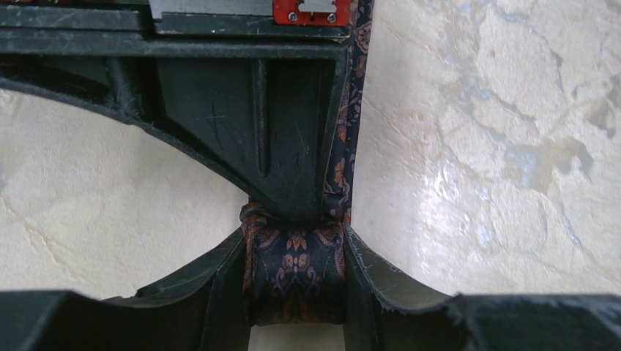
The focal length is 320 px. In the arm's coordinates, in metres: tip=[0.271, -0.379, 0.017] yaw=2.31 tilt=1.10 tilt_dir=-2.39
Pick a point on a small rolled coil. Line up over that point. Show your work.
Small rolled coil: pixel (292, 274)
Spot straight below the gripper: (298, 228)
Offset right in the picture ≈ 0.000 m
Offset up in the picture ≈ -0.019 m
Picture right, in the arm's axes = (cos(yaw), sin(yaw)) = (cos(2.31), sin(2.31)) = (-0.674, 0.739)
Picture up, in the arm's axes = (-sin(yaw), cos(yaw)) = (-0.739, -0.674)
Move = offset right × picture right + offset up × picture up = 0.000 × (-0.674, 0.739) + (-0.019) × (-0.739, -0.674) = (0.014, 0.013) m
Target = tip + move = (0.271, -0.379) + (0.014, 0.013) = (0.285, -0.366) m
Length of the move = √(0.014² + 0.013²) = 0.019 m
Lined up before the move (within 0.02 m)? 0.019 < 0.02, so yes
